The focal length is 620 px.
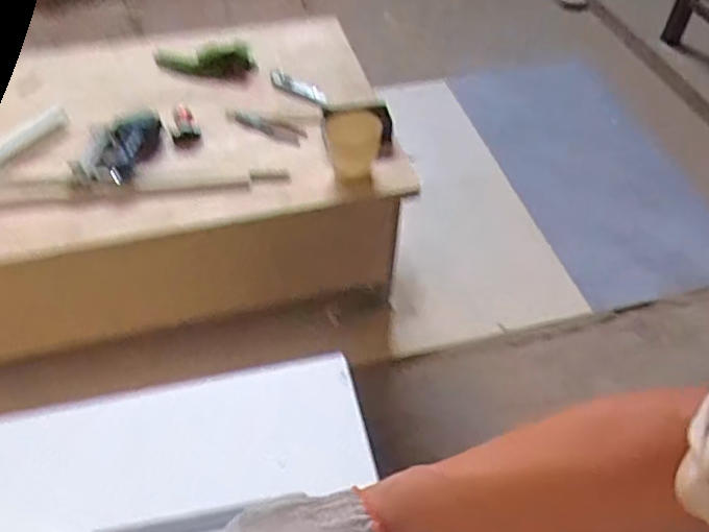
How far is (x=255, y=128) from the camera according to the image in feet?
5.305

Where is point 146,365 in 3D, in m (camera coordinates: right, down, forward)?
(-0.568, 0.272, 1.694)

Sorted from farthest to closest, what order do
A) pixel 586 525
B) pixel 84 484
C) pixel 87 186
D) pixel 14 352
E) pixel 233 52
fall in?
pixel 233 52 → pixel 14 352 → pixel 87 186 → pixel 84 484 → pixel 586 525

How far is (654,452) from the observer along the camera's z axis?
396mm

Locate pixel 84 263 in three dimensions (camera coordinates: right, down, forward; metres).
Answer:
(-0.658, -0.006, 1.513)

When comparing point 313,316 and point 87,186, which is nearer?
point 87,186

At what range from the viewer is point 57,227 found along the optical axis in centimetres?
149.4

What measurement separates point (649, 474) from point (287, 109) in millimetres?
1418

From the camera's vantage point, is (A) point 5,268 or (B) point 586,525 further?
(A) point 5,268

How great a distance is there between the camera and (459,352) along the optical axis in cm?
173.7

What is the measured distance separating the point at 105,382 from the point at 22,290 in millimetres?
332

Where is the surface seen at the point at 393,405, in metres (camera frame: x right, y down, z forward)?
(0.105, 0.372, 1.657)

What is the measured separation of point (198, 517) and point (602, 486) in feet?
2.247

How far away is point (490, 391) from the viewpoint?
1722 mm

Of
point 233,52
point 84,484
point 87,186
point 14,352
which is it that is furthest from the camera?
point 233,52

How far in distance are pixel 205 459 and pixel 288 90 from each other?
1087 millimetres

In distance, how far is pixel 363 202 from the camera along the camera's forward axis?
1464 millimetres

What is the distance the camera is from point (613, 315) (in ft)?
5.950

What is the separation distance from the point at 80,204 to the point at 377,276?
2.497 feet

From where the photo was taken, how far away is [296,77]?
5.706 ft

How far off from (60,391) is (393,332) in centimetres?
91.5

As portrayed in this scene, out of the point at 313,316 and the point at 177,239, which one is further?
the point at 313,316

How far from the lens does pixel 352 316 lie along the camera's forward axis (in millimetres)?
1742
